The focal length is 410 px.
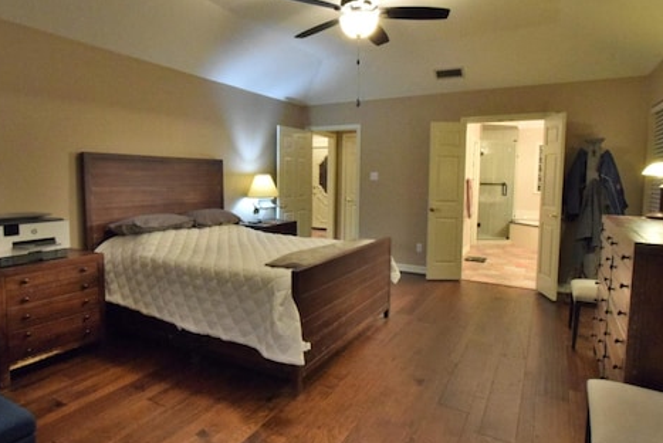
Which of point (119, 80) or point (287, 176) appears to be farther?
point (287, 176)

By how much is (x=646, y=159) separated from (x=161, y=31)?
5044mm

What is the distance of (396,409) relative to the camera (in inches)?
94.4

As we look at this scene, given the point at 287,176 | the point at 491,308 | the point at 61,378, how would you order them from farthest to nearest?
the point at 287,176, the point at 491,308, the point at 61,378

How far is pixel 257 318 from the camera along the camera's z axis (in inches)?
98.6

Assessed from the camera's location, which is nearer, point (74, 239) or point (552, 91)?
point (74, 239)

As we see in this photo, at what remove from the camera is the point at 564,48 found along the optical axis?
169 inches

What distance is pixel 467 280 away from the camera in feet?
17.6

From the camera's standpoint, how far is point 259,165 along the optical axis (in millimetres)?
5359

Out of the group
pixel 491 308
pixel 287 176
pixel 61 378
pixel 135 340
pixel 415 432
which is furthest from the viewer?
pixel 287 176

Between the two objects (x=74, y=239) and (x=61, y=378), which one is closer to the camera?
(x=61, y=378)

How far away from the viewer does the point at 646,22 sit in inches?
131

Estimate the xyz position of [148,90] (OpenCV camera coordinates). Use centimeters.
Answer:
(-178, -128, 384)

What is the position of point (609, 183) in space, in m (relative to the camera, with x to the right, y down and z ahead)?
(2.94, -0.41, 4.36)

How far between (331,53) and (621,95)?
3321 mm

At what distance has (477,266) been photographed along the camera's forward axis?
20.4 feet

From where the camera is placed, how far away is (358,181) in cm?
600

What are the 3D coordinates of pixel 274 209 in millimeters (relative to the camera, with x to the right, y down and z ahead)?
(-788, -174, 5550)

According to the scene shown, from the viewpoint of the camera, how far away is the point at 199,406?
2388 millimetres

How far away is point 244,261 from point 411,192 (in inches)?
134

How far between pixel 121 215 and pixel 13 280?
1.23 m

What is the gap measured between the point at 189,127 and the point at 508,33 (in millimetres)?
3539

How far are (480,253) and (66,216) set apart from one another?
244 inches
